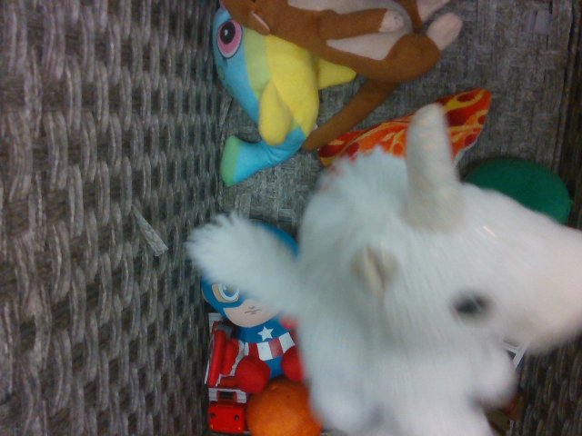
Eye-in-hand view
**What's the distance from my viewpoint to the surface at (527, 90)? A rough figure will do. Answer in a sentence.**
The surface at (527, 90) appears at a camera distance of 51 cm.

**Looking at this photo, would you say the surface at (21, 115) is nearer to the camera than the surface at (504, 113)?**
Yes

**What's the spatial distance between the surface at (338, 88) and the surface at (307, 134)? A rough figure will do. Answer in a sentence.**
The Euclidean distance from the surface at (338, 88) to the surface at (307, 134) measures 6 cm.

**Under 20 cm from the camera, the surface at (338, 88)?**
No

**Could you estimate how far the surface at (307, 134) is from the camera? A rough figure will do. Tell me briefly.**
The surface at (307, 134) is at a depth of 51 cm.

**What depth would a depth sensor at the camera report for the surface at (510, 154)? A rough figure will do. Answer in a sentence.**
The image puts the surface at (510, 154) at a depth of 52 cm.

